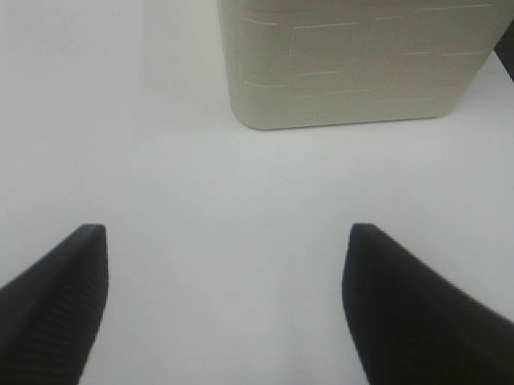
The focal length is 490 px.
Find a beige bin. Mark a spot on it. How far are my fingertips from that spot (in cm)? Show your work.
Where the fingertips would meet: at (226, 260), depth: about 12.0 cm
Beige bin: at (352, 41), depth: about 36.1 cm
Forward = object depth - fingertip depth = 36.1 - 12.0 = 24.1 cm
Right of the fingertips: about 9.3 cm
Down from the fingertips: about -9.8 cm
Straight-line distance = sqrt(forward^2 + right^2 + down^2) = sqrt(24.1^2 + 9.3^2 + (-9.8)^2) = 27.6 cm
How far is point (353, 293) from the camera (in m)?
0.113
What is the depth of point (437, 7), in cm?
33.7
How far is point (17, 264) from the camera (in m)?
0.375
